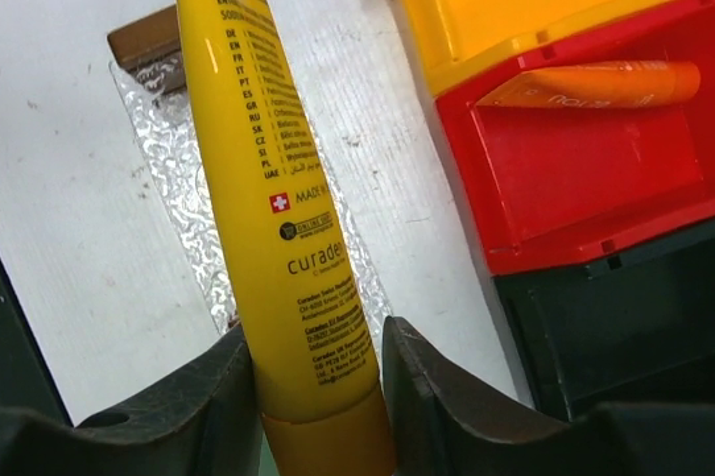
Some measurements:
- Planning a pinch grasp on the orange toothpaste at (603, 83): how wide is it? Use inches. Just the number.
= 1
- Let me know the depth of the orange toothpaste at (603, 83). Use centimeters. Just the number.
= 30
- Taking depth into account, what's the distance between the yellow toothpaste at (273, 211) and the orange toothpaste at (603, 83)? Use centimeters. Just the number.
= 28
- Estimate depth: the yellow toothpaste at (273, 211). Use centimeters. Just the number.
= 10
